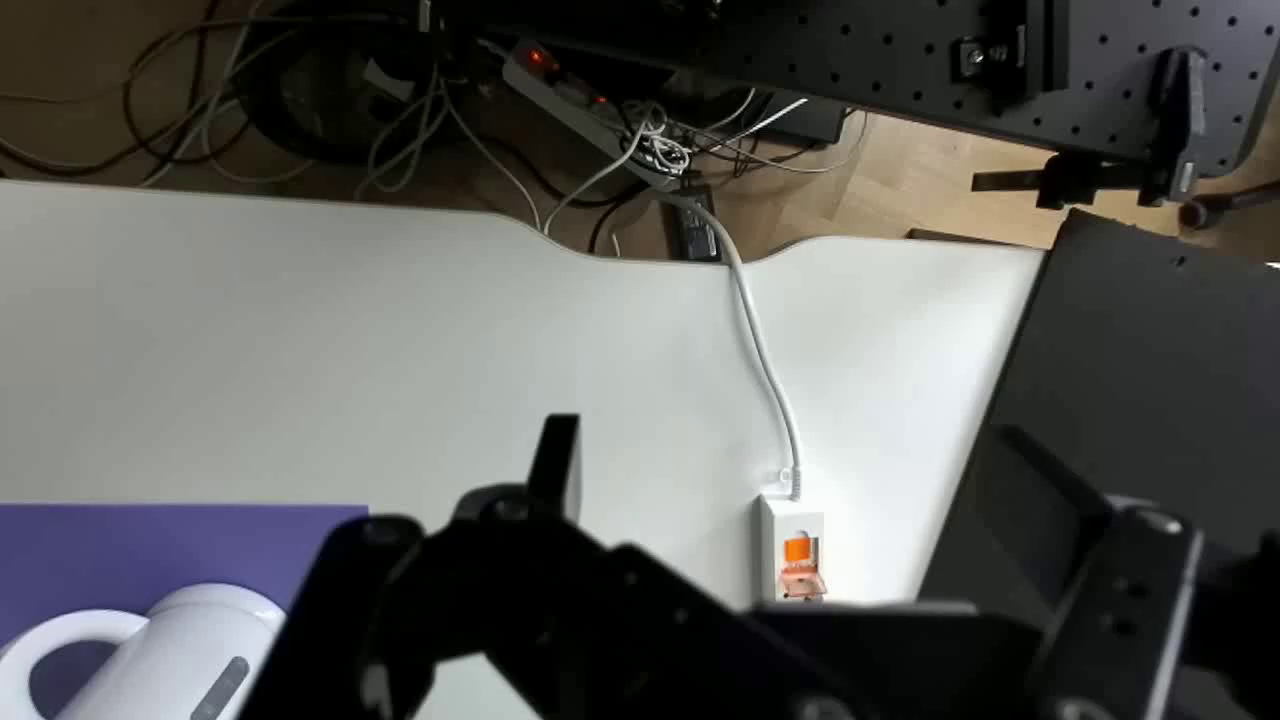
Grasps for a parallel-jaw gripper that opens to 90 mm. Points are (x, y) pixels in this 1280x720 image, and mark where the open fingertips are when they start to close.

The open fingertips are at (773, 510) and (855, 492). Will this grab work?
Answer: No

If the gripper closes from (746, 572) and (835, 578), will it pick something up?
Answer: Yes

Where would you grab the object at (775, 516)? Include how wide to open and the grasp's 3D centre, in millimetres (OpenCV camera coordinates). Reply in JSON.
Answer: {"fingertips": [[751, 547], [831, 541]], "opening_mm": 74, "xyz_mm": [134, 162, 660]}

